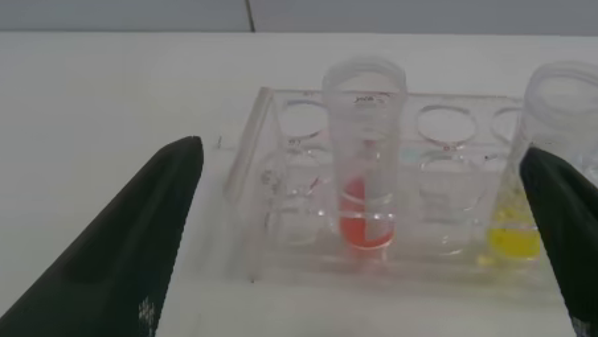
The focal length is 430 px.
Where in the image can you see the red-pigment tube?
(365, 159)

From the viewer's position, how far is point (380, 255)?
0.246 m

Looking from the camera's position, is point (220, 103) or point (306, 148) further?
point (220, 103)

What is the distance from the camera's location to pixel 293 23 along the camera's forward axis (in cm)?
40.1

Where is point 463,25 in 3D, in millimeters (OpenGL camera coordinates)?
(147, 127, -373)

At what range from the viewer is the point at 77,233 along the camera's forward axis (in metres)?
0.283

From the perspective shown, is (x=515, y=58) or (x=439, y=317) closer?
(x=439, y=317)

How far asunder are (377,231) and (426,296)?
4.4cm

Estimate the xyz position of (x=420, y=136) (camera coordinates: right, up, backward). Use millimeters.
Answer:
(84, 22, -291)

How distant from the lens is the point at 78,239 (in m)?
0.084

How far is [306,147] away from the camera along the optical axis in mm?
311

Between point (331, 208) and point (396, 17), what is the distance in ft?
0.682

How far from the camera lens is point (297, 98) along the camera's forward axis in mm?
348

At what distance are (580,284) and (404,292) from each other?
5.92 inches

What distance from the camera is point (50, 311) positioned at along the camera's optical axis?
0.229 ft

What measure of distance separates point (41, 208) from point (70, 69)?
16.8cm

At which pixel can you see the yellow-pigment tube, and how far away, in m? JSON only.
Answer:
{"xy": [569, 114], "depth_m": 0.152}

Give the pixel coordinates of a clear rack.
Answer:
(289, 111)

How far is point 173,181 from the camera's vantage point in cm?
10.1

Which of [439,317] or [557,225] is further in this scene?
[439,317]
